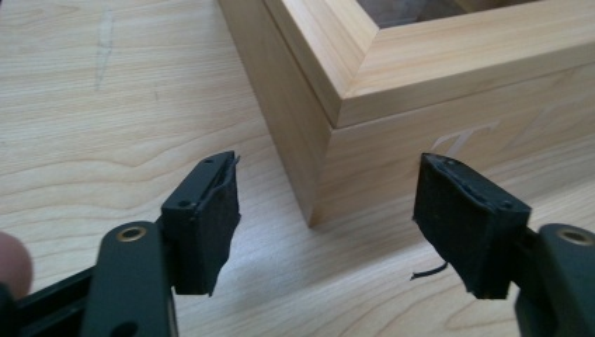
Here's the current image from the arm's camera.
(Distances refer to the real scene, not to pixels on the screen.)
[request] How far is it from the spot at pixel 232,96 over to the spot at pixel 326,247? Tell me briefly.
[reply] I'd say 11.1 cm.
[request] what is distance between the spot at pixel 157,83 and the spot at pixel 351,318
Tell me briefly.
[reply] Roughly 17.7 cm.
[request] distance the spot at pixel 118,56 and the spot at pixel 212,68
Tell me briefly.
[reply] approx 6.5 cm
